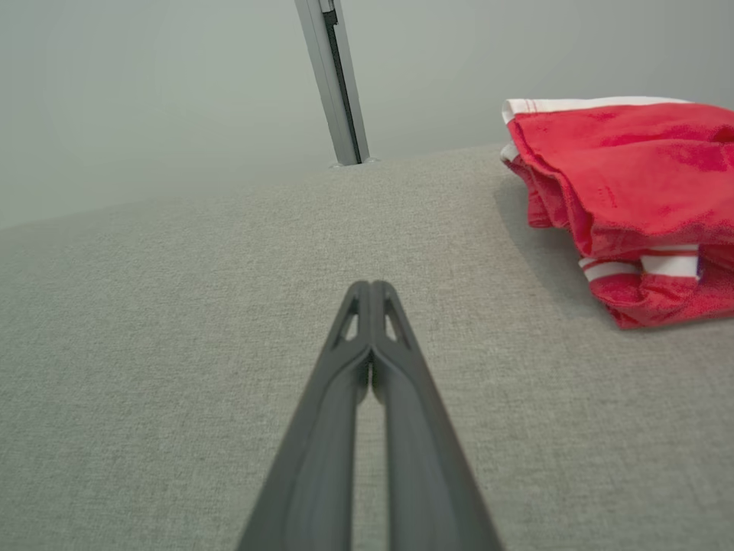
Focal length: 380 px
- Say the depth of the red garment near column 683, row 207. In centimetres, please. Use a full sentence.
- Measured from the camera, the red garment near column 683, row 207 is 16.7 cm away.
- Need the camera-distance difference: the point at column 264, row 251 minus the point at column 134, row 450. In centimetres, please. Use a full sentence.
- The point at column 264, row 251 is more remote from the camera than the point at column 134, row 450 by 10.7 cm.
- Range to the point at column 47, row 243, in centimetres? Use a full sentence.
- Along the camera's viewing axis, the point at column 47, row 243 is 41.5 cm out.
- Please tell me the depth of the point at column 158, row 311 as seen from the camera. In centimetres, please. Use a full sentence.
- Looking through the camera, the point at column 158, row 311 is about 26.8 cm away.
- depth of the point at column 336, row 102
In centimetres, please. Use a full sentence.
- The depth of the point at column 336, row 102 is 64.5 cm.
